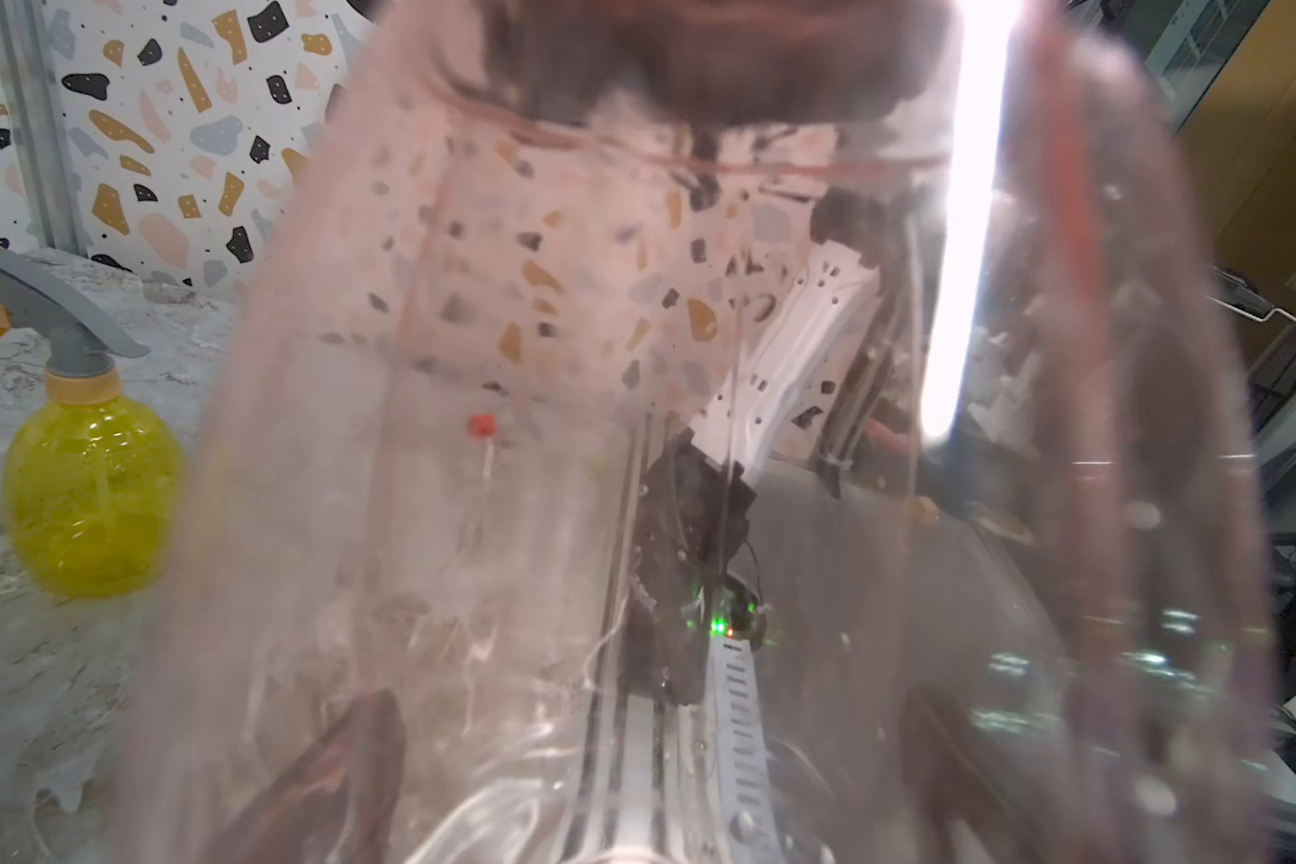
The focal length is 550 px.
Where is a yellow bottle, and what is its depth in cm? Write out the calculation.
Location: (91, 470)
Endpoints: (34, 265), (120, 593)
Size in the image = √((120 − 34)² + (593 − 265)²) = 339 px
Physical size ≈ 19.3 cm
Distance from the camera = focal length × physical size ÷ size in the image = 550 × 19.3 ÷ 339 = 31.3 cm
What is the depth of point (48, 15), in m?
0.571
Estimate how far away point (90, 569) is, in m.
0.337
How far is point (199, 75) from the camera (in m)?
0.596
